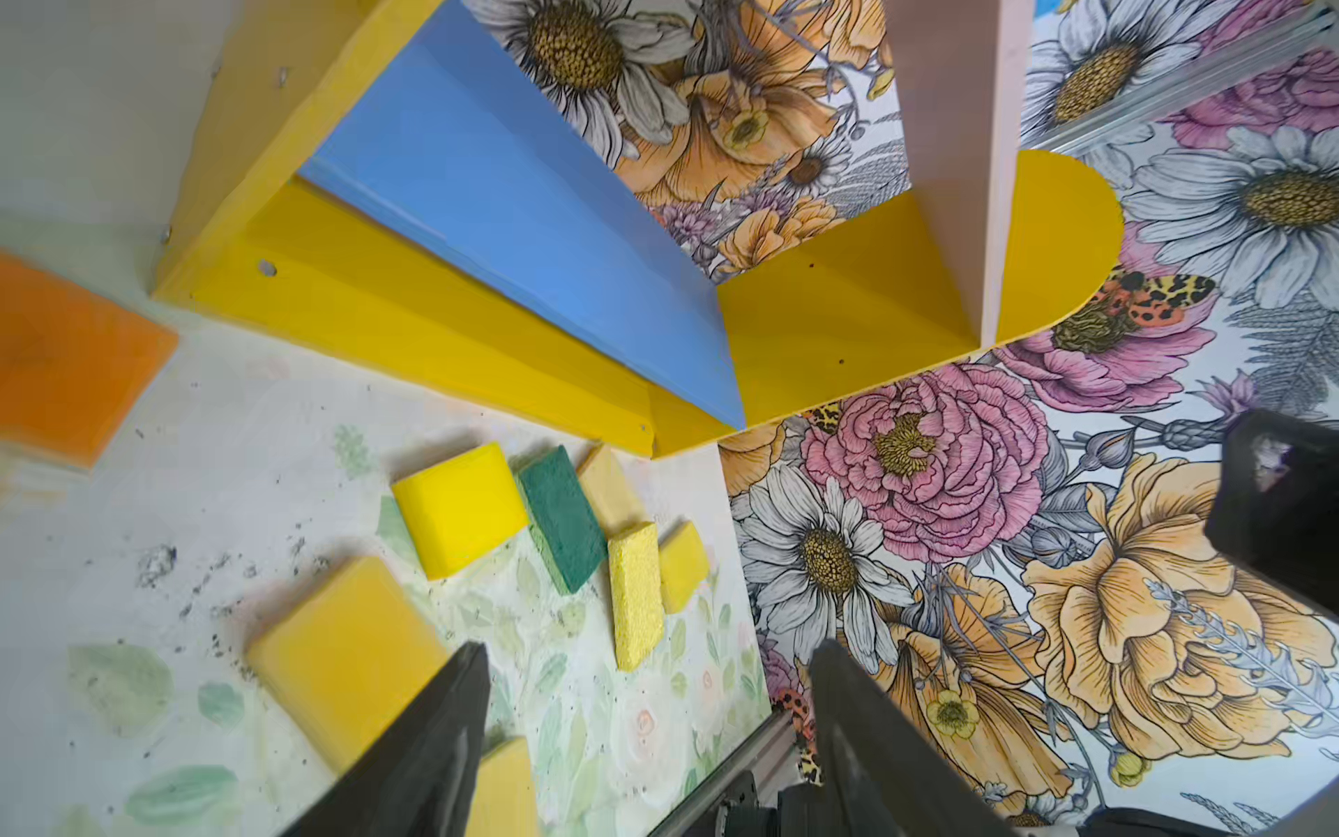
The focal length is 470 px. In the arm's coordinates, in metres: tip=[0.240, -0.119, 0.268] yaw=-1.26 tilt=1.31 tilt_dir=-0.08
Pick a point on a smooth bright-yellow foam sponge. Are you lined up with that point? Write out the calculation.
Smooth bright-yellow foam sponge: at (351, 655)
Going straight down, the gripper lands at: (170, 737)
Offset right in the image ≈ 0.054 m
Offset up in the image ≈ 0.036 m
Image right, in the arm's axes = (cos(yaw), sin(yaw)) = (cos(-1.26), sin(-1.26)) = (0.306, -0.952)
Image up, in the arm's axes = (-sin(yaw), cos(yaw)) = (0.952, 0.306)
Move = offset right · image right + offset up · image up = 0.054 · (0.306, -0.952) + 0.036 · (0.952, 0.306) = (0.051, -0.040) m
Goal = tip + move = (0.240, -0.119) + (0.051, -0.040) = (0.291, -0.159) m
Length of the move = √(0.051² + (-0.040)²) = 0.065 m
Lined up (within 0.02 m)? 0.065 ≥ 0.02, so no
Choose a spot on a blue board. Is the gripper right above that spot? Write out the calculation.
Blue board: at (453, 155)
Going straight down, the gripper lands at: (170, 737)
Offset right in the image ≈ -0.036 m, after correcting for the viewing angle (in raw pixels, the point is right of the landing spot)
Offset up in the image ≈ 0.253 m
Image right, in the arm's axes = (cos(yaw), sin(yaw)) = (cos(-1.26), sin(-1.26)) = (0.306, -0.952)
Image up, in the arm's axes = (-sin(yaw), cos(yaw)) = (0.952, 0.306)
Move = offset right · image right + offset up · image up = -0.036 · (0.306, -0.952) + 0.253 · (0.952, 0.306) = (0.230, 0.112) m
Goal = tip + move = (0.240, -0.119) + (0.230, 0.112) = (0.470, -0.007) m
Length of the move = √(0.230² + 0.112²) = 0.256 m
Lined up (within 0.02 m)? 0.256 ≥ 0.02, so no
